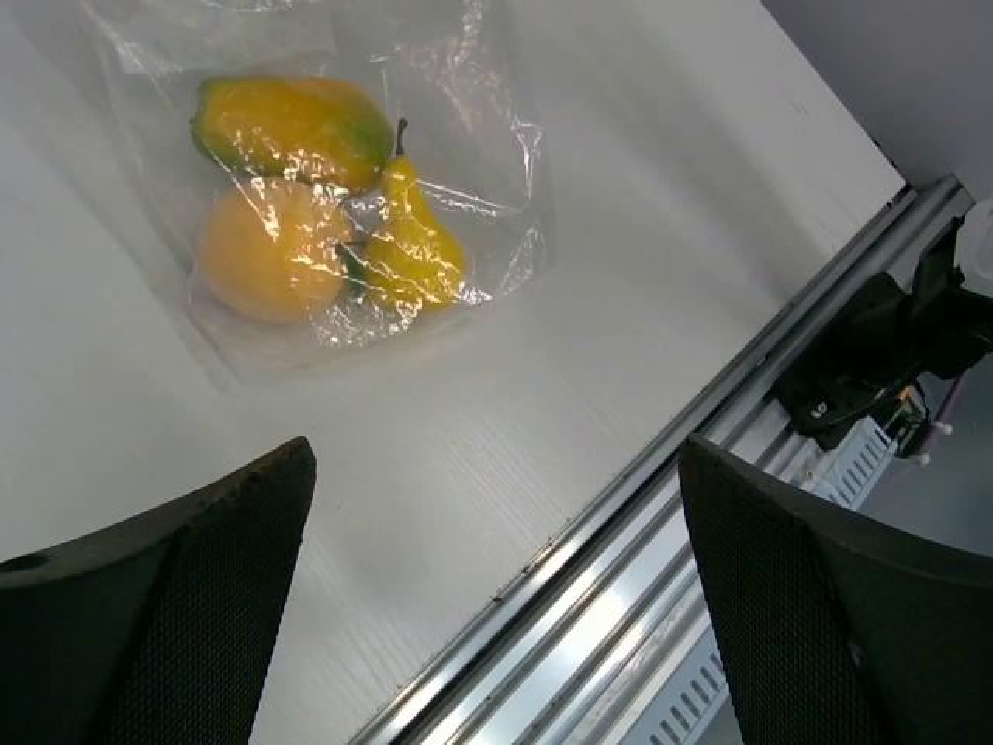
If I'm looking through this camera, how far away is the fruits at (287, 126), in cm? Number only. 33
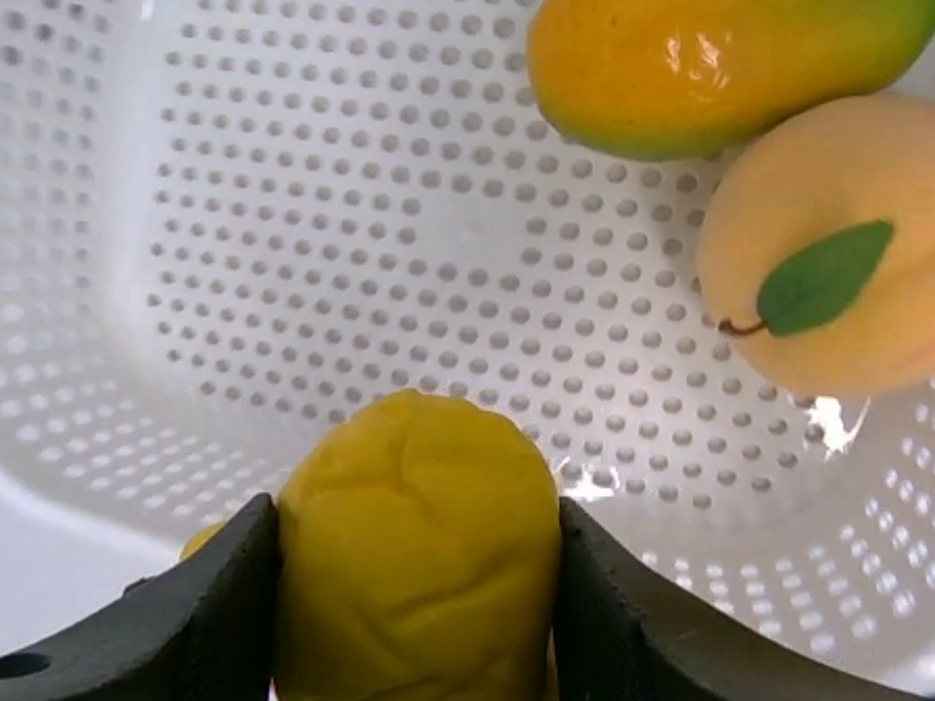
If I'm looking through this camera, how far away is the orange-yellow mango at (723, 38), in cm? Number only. 21
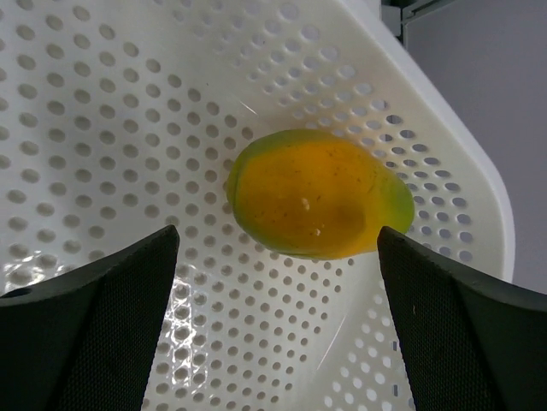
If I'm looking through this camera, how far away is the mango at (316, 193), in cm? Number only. 15
